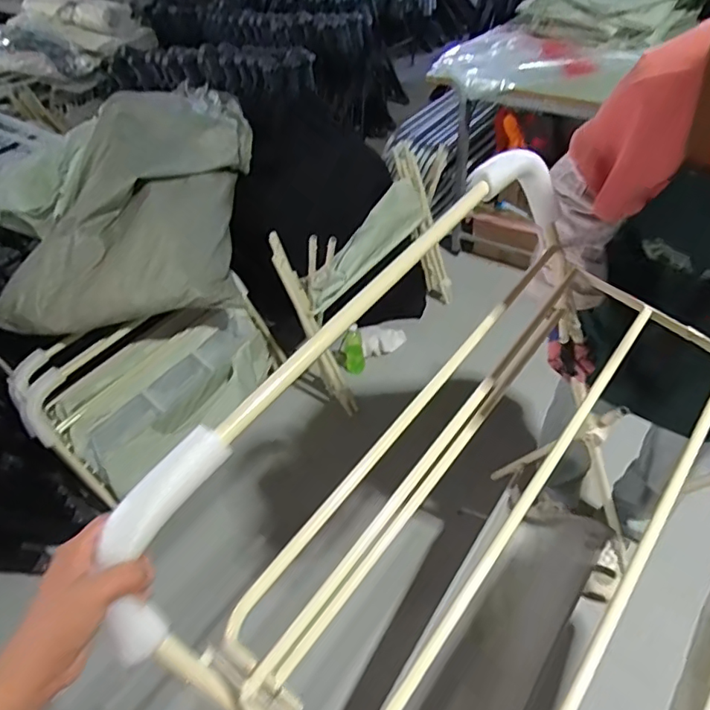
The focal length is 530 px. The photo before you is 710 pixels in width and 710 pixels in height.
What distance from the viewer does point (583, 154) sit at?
757 millimetres

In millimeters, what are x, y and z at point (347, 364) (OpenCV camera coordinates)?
(-27, 34, 1959)

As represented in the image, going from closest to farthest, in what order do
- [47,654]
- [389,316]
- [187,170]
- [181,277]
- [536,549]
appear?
[47,654] → [536,549] → [181,277] → [187,170] → [389,316]

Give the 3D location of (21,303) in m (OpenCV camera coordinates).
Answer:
(-0.899, -0.139, 1.435)

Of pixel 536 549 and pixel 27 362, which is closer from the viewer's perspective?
pixel 536 549

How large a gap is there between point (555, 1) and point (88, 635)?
8.353ft

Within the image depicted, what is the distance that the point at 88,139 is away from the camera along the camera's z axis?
1.610m

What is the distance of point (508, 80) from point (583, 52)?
0.459 metres

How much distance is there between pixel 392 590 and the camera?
4.666 ft

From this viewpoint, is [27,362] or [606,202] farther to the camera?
[27,362]

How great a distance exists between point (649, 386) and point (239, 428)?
0.806 meters

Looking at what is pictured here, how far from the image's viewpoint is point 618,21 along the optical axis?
6.531ft

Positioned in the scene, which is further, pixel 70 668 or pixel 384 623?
pixel 384 623

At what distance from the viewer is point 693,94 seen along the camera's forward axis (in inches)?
23.46

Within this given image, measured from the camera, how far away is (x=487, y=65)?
191.5 cm

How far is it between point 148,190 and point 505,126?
135.4 cm

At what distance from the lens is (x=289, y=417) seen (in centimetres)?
175.7

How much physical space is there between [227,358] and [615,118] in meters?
1.326

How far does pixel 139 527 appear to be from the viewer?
412 mm

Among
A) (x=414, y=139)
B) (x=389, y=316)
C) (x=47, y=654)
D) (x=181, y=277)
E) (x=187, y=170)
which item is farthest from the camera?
(x=414, y=139)

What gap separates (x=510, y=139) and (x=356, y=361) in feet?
3.392

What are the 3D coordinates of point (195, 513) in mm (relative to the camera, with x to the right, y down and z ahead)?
(-475, 472, 1588)

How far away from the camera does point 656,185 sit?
0.692 m
